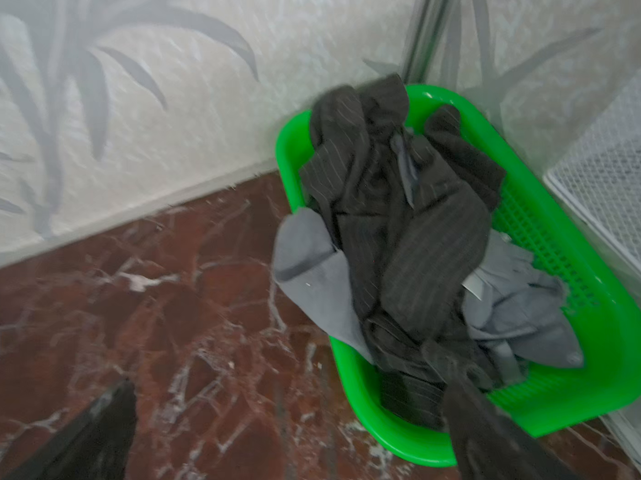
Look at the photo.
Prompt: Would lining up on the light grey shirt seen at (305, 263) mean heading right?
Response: yes

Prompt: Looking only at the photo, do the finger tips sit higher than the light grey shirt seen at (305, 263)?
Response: no

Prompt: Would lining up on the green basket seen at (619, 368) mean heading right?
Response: yes

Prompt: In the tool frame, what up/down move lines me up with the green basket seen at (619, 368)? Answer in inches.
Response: down 5.0 in

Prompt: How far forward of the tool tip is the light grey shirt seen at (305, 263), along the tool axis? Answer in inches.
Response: 6.8 in

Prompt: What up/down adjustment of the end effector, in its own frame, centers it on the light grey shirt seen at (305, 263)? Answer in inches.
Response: down 3.0 in

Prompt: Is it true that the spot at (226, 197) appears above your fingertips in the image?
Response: yes

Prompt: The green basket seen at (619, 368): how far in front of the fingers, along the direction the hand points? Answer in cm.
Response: 10.6 cm

